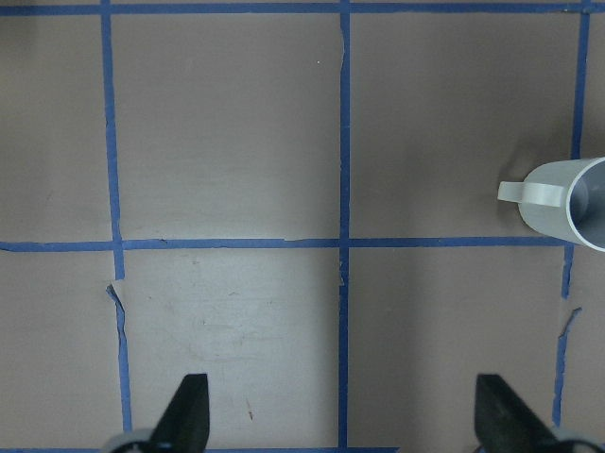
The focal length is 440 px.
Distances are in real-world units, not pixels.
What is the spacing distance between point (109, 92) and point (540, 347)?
0.534 metres

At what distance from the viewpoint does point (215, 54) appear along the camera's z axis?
0.442 metres

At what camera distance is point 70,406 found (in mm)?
487

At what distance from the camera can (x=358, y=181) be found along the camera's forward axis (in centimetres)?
45.8

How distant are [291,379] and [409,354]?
0.133 metres

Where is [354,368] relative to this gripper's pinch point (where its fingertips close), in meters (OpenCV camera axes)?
(0.040, 0.099, 0.322)

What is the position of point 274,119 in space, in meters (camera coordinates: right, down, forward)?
(-0.033, -0.110, 0.450)

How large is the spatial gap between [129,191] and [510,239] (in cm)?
40.6

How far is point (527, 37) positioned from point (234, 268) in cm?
38.4

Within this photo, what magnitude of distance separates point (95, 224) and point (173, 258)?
90 mm

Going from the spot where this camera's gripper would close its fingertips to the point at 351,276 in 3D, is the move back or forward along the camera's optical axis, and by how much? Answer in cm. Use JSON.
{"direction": "forward", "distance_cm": 31.0}

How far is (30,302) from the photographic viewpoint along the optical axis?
1.549 feet

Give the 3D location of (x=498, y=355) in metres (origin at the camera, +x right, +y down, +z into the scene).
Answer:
(0.212, 0.143, 0.481)

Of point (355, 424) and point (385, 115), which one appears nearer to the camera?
point (385, 115)

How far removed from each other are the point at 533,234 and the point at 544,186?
4.13 inches

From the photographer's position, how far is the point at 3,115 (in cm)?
44.8

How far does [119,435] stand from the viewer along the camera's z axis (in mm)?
490

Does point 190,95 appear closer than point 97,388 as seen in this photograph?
Yes

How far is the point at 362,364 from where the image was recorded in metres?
0.482

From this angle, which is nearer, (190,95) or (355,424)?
(190,95)

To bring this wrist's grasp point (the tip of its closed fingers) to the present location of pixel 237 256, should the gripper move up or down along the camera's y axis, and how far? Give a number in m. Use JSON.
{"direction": "up", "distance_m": 0.026}

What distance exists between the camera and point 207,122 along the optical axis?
1.477ft

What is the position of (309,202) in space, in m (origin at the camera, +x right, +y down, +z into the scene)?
(0.003, -0.025, 0.461)

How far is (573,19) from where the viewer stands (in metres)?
0.439

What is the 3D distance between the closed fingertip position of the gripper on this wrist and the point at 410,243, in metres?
0.324
